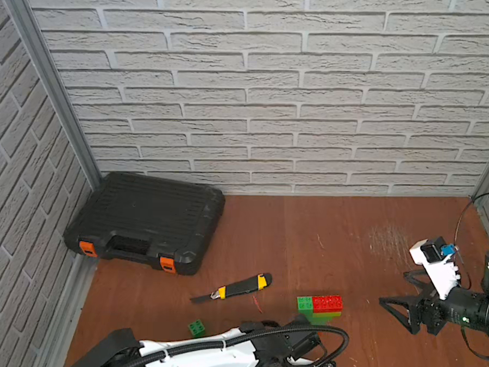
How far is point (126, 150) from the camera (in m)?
1.15
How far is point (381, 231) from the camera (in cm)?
115.3
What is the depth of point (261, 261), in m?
1.09
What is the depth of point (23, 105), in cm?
86.9
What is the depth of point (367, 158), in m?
1.17
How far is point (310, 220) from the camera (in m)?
1.18
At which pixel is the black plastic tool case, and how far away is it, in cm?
(174, 226), 105.7 cm
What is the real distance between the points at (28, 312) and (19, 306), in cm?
3.7
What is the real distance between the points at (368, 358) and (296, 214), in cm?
47.2
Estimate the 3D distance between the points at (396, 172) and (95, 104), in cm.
87.8
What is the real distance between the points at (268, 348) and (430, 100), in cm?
78.9
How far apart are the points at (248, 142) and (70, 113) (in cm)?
46.9
